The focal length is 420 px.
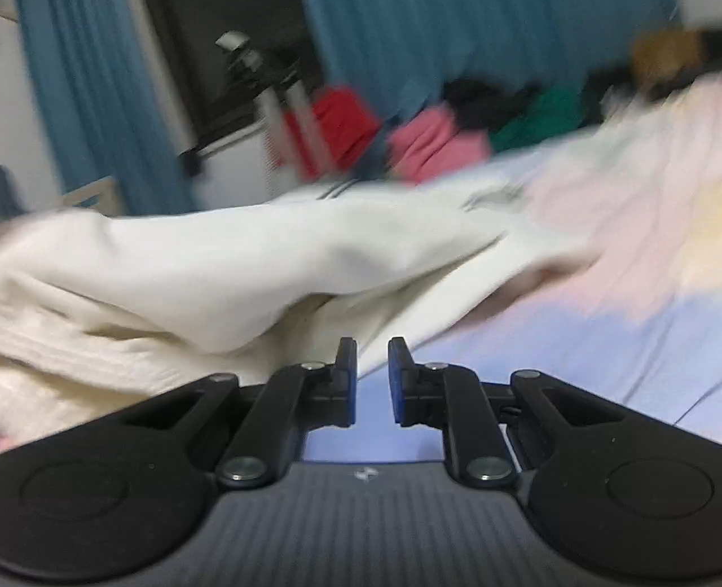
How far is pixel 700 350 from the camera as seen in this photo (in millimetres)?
196

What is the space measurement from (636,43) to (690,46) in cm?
21.3

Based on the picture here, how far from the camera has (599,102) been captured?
1.023 meters

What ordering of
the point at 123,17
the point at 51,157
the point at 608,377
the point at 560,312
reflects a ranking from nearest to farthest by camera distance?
1. the point at 608,377
2. the point at 560,312
3. the point at 123,17
4. the point at 51,157

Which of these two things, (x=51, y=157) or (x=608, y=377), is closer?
(x=608, y=377)

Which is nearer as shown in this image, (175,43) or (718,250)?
(718,250)

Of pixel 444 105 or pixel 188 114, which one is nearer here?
pixel 444 105

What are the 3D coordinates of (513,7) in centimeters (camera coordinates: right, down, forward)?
(59.0, -109.3, 126.2)

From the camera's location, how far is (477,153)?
1190 millimetres

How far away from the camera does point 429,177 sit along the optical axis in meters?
1.267

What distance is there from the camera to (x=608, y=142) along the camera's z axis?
49.6 cm

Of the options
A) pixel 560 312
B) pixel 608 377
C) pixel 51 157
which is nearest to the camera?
pixel 608 377

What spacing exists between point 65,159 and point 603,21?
2656mm

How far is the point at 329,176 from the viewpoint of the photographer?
1410 millimetres

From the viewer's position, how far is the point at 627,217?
0.345 m

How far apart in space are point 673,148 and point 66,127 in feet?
7.984

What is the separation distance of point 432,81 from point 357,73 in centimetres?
29.7

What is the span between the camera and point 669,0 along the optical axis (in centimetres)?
105.6

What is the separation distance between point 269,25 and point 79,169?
48.76 inches

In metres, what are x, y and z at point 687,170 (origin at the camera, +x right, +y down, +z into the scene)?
(0.376, -0.131, 0.357)

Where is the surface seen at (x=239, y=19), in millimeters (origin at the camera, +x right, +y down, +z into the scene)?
(-574, -1243, 1569)

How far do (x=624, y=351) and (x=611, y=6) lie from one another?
170.1 centimetres

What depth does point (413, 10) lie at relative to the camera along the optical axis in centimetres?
134.4
